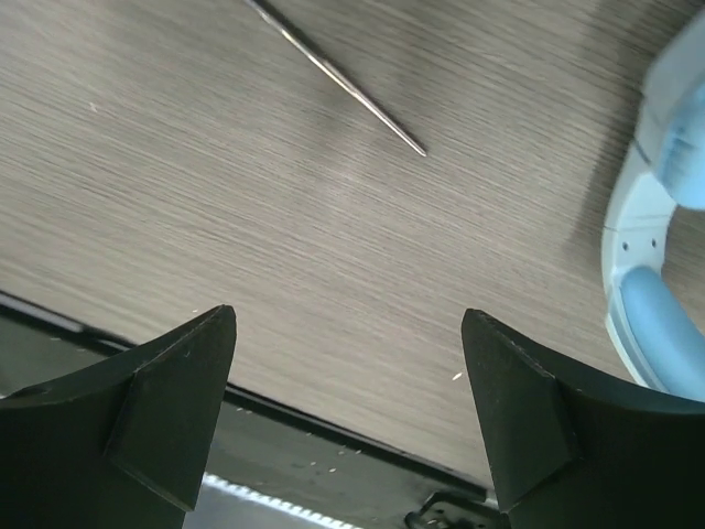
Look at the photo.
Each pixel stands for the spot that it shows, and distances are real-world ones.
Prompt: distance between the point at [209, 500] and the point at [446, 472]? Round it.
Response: 25 cm

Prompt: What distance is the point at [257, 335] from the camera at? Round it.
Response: 31 cm

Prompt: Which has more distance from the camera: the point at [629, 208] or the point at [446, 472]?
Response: the point at [446, 472]

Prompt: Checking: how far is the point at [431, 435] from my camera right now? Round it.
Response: 34 cm

